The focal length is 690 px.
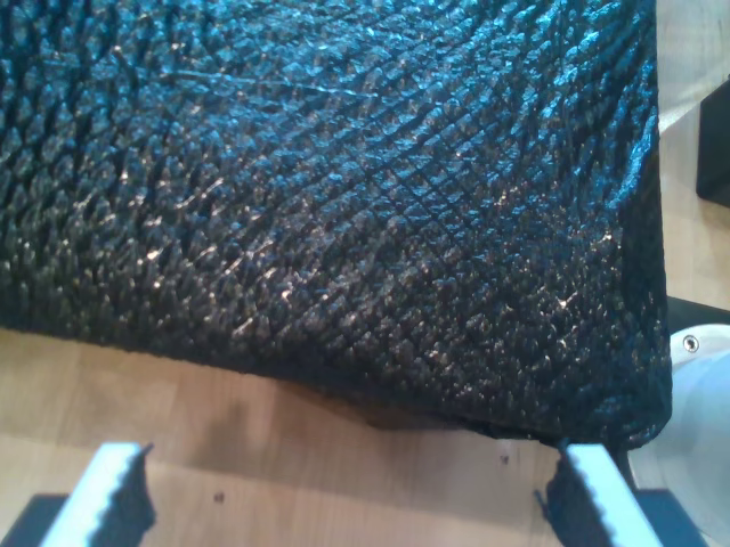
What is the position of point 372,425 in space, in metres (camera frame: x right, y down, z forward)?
(0.003, 0.068, 0.320)

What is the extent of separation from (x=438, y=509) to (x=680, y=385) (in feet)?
0.442

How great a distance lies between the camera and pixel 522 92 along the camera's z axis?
0.927 feet

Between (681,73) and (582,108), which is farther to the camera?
(681,73)

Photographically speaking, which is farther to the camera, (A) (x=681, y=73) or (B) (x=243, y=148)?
(A) (x=681, y=73)

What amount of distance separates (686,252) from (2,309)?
337 mm

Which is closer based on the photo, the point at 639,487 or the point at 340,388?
the point at 340,388

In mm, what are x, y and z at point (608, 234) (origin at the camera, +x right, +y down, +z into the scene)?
(92, -17, 266)

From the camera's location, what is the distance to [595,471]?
11.6 cm

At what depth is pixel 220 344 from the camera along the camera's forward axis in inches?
8.85

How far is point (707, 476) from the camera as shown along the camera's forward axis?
29.6 centimetres

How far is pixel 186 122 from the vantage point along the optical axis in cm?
24.2

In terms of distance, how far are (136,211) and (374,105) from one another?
9.6cm

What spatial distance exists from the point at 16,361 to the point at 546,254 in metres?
0.224

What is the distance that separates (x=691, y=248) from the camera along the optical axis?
0.390m

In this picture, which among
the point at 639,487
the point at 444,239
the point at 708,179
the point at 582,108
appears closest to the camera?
the point at 444,239

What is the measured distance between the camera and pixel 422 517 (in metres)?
0.314

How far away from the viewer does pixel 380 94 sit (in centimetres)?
26.5

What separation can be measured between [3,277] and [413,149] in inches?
5.66

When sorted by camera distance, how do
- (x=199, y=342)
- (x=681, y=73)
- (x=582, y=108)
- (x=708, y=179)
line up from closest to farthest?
(x=199, y=342) → (x=582, y=108) → (x=708, y=179) → (x=681, y=73)

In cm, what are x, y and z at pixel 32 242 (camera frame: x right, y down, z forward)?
(-10.4, -1.1, 21.9)

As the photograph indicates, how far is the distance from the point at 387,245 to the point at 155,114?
3.60 inches

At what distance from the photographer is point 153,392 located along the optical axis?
0.305m
